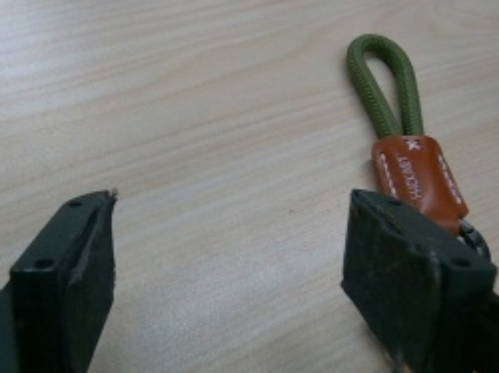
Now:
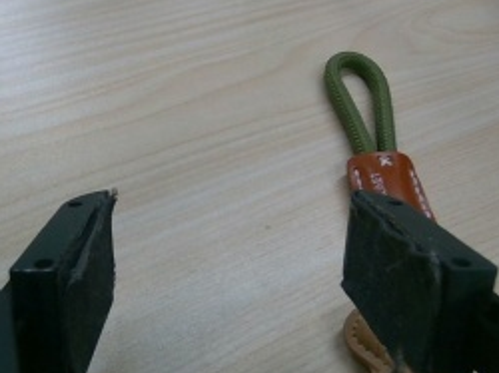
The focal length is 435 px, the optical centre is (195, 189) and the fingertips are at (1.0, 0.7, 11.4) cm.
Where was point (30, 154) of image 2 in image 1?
[45, 133]
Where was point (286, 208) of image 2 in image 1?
[310, 192]
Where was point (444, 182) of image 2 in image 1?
[472, 168]
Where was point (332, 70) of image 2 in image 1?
[355, 53]
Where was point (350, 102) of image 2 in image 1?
[374, 85]
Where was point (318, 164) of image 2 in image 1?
[343, 147]
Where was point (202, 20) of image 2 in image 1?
[219, 2]
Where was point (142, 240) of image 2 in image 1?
[162, 222]
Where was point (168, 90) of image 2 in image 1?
[186, 71]
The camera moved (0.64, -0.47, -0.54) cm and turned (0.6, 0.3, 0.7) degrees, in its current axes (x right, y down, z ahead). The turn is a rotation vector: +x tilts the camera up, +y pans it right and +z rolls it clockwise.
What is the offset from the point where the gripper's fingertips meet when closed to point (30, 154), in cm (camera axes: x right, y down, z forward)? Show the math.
In image 1: (45, 133)
Lens distortion: small
With the camera's turn undone = (45, 133) rotated by (-0.6, -0.3, -0.7) degrees = (42, 139)
Parallax in y = 139 − 154 = -15 px
Pixels from centre = 139 − 189 = -50 px
Depth = (focal length × move down − pixels from centre × move ahead) / parallax = (435 × (-0.47) − (-50) × (-0.54)) / (-15) = (-204.45 − 27) / (-15) = -231.45 / (-15) = 15.4 cm
Right of the camera = (x − centre x) × depth / focal length = (30 − 195) × 15.4 / 435 = -5.8 cm
Down from the camera = (y − centre y) × depth / focal length = (154 − 189) × 15.4 / 435 = -1.2 cm
Offset = (right, down, depth) − fingertips = (-5.8, -1.2, 15.4) − (1.0, 0.7, 11.4) = (-6.8, -1.9, 4.0) cm
Between the fingers? no
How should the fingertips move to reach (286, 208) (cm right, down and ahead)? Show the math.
In image 1: (310, 192)
Lens distortion: small
With the camera's turn undone = (310, 192) rotated by (-0.6, -0.3, -0.7) degrees = (308, 195)
Parallax in x = 308 − 286 = 22 px
Pixels from centre = 308 − 195 = 113 px
Depth = (focal length × move right − pixels from centre × move ahead) / parallax = (435 × 0.64 − 113 × (-0.54)) / 22 = (278.4 − (-61.02)) / 22 = 339.42 / 22 = 15.4 cm
Right of the camera = (x − centre x) × depth / focal length = (286 − 195) × 15.4 / 435 = 3.2 cm
Down from the camera = (y − centre y) × depth / focal length = (208 − 189) × 15.4 / 435 = 0.7 cm
Offset = (right, down, depth) − fingertips = (3.2, 0.7, 15.4) − (1.0, 0.7, 11.4) = (2.2, 0.0, 4.0) cm
Between the fingers? no
